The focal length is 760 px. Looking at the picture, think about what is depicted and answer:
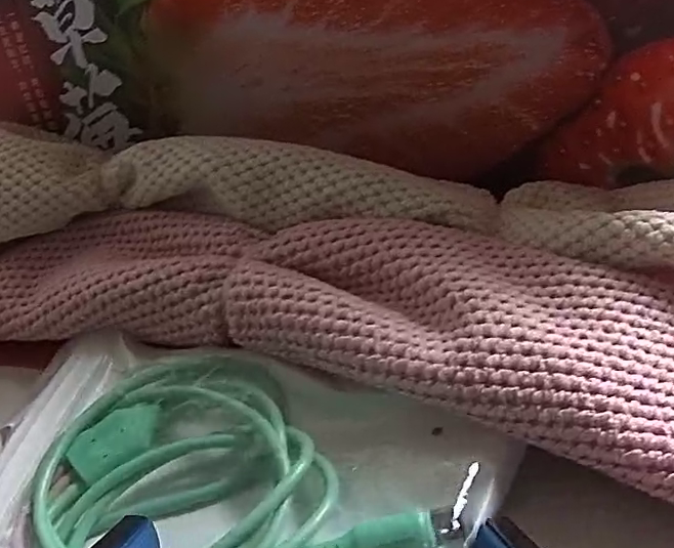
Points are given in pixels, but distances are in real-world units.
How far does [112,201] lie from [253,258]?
76mm

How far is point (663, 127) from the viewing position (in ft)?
0.775

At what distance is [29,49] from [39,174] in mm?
64

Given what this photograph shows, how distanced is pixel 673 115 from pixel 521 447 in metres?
0.127

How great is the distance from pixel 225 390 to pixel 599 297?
98 mm

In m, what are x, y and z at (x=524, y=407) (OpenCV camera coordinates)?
(0.043, 0.030, 0.170)

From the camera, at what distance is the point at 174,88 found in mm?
281

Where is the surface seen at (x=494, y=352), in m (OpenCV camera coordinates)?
(0.037, 0.018, 0.179)

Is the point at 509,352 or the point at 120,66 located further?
the point at 120,66

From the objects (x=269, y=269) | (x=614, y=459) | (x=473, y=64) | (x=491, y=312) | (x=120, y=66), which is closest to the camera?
(x=614, y=459)

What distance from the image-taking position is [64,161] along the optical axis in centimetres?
26.9

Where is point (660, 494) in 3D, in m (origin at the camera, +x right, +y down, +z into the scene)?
(0.073, 0.048, 0.157)

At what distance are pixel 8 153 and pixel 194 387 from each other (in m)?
0.139

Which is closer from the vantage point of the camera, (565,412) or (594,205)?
(565,412)

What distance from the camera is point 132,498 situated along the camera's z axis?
164 millimetres

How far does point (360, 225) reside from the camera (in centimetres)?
22.4

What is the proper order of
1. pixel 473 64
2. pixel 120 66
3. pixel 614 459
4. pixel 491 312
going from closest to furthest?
1. pixel 614 459
2. pixel 491 312
3. pixel 473 64
4. pixel 120 66

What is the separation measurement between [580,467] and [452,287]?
57 mm

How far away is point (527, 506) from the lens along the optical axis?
177mm

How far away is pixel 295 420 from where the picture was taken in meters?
0.183

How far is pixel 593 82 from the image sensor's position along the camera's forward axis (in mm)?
235

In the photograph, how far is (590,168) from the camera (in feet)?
0.836

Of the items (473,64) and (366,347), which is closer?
(366,347)
